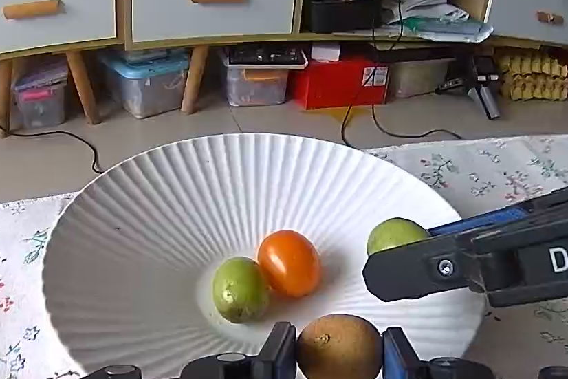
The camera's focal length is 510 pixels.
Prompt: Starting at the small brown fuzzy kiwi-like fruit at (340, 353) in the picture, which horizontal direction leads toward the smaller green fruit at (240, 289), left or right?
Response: left

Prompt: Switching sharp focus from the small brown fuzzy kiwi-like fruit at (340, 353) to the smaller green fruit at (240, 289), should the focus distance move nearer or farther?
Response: farther

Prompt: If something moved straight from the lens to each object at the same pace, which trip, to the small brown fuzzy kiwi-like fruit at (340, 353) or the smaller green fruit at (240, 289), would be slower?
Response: the smaller green fruit

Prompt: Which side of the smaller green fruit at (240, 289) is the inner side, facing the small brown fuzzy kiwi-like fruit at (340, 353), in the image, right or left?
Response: right

